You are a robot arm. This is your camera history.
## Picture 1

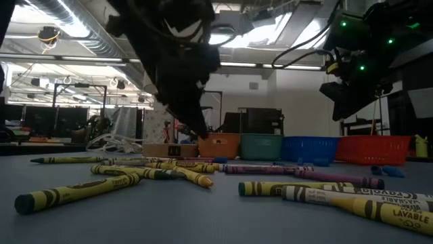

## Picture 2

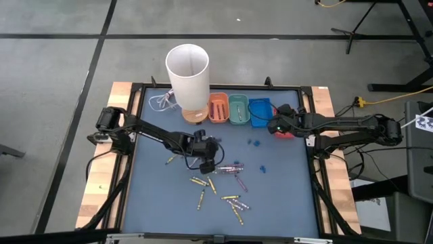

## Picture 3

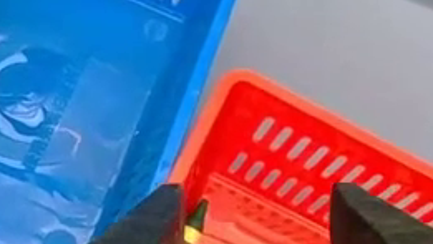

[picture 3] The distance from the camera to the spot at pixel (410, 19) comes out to 28.0 centimeters.
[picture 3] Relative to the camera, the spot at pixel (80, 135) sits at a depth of 21.0 centimeters.
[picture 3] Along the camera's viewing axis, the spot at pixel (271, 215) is 21.6 centimeters out.
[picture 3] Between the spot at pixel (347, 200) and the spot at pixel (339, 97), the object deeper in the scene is the spot at pixel (339, 97).
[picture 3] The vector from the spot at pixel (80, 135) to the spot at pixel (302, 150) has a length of 8.6 centimeters.
